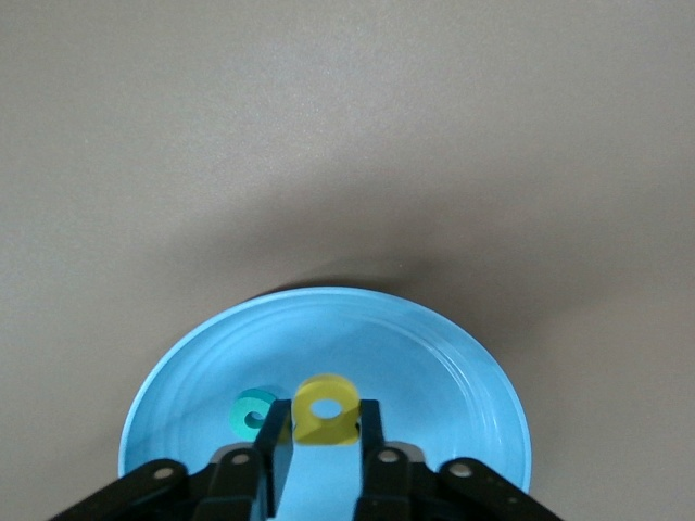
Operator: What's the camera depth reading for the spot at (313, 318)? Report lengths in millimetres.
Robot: 198 mm
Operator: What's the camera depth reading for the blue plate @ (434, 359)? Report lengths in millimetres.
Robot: 206 mm
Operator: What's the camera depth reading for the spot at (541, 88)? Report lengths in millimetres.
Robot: 191 mm
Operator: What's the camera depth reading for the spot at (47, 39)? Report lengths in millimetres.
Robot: 178 mm
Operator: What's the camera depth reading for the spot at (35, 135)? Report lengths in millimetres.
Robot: 186 mm
